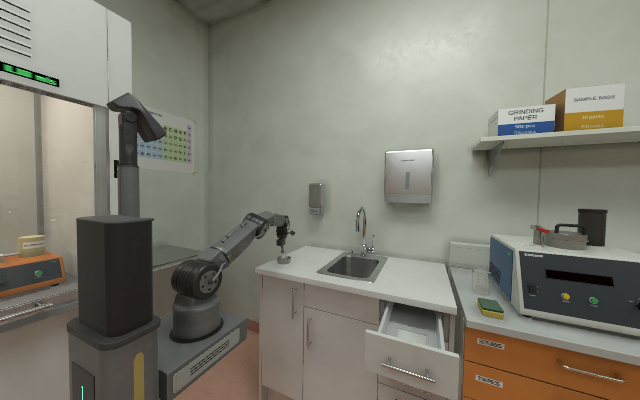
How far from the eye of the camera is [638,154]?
1095 mm

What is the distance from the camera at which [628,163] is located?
43.67 inches

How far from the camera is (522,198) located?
4.211 ft

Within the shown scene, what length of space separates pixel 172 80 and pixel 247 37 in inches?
30.76

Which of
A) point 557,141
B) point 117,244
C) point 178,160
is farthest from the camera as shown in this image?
point 178,160

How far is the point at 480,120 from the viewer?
4.452ft

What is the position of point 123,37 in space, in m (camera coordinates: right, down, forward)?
(-0.885, -0.732, 1.015)

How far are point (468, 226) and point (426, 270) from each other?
0.392 meters

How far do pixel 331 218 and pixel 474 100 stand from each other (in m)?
1.204

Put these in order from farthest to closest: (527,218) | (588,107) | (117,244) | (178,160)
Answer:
(178,160), (527,218), (588,107), (117,244)

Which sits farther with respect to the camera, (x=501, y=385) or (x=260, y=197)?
(x=260, y=197)

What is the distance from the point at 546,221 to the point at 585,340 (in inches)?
29.64

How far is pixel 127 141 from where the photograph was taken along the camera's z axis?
0.683 metres

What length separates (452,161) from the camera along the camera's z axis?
4.671ft

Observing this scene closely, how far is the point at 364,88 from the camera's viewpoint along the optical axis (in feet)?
5.398

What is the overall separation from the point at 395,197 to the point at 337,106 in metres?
0.834

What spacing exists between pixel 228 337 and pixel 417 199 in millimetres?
1223

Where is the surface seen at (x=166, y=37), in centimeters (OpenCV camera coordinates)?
(-131.9, -139.6, 193.6)

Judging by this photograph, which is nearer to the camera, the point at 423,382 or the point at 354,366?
the point at 423,382

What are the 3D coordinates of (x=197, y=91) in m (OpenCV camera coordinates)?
(-1.202, -1.065, 2.211)

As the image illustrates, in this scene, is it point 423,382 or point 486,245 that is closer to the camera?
point 423,382

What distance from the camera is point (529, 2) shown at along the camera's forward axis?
1249 millimetres

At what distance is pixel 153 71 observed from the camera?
185.2 cm
